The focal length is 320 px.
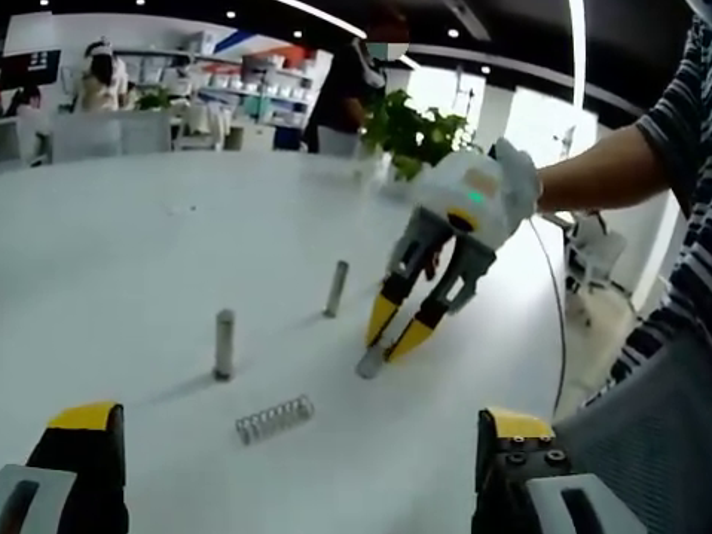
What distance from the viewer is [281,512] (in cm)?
13.3

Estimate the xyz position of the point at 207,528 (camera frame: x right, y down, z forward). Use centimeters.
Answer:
(-7.1, 13.9, 10.9)

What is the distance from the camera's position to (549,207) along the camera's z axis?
300 millimetres

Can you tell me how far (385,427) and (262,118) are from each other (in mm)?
4297

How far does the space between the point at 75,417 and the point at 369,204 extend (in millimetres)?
750

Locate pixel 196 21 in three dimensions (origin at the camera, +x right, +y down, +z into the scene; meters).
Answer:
(-2.318, -3.921, 3.374)

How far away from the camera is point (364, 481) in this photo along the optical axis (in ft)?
0.543

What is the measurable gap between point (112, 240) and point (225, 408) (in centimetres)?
30.7

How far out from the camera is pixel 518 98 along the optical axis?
13.744 ft

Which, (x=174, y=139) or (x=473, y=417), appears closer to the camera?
(x=473, y=417)

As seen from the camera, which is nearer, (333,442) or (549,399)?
(333,442)

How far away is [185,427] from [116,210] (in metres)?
0.435

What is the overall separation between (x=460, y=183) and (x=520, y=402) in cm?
21.8

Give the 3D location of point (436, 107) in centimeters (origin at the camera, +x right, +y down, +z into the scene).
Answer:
(25.2, -46.5, 83.2)

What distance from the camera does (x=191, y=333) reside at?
0.237m

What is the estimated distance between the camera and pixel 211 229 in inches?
16.92

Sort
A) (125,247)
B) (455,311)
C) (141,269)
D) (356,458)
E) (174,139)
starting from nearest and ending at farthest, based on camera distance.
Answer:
(356,458), (455,311), (141,269), (125,247), (174,139)

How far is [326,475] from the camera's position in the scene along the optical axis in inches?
6.43

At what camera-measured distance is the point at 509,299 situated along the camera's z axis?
18.53 inches

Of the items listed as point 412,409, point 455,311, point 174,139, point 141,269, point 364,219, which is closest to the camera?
point 412,409

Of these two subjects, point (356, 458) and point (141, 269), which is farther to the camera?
point (141, 269)

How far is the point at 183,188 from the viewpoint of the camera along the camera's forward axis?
1.913ft

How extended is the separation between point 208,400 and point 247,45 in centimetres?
569.4
